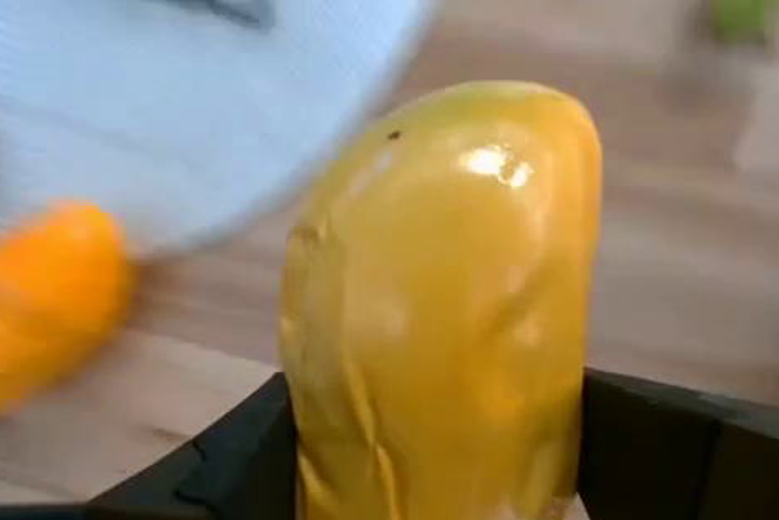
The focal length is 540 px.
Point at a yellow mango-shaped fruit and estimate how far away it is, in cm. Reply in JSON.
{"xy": [444, 233], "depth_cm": 8.0}
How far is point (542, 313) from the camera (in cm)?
8.3
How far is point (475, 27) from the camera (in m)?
0.245
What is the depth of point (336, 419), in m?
0.084
